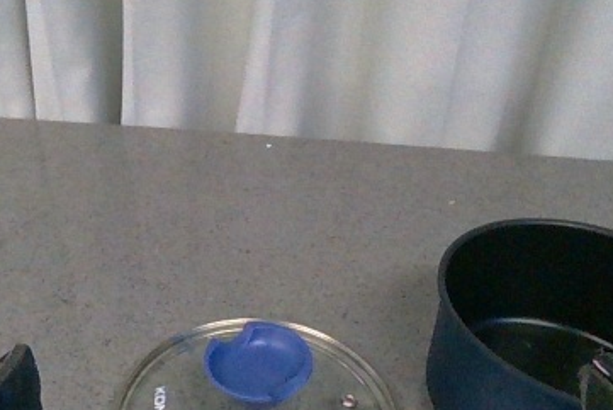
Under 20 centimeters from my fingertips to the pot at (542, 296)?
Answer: no
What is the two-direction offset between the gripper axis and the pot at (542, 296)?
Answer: right 20.0 centimeters, then down 20.3 centimeters
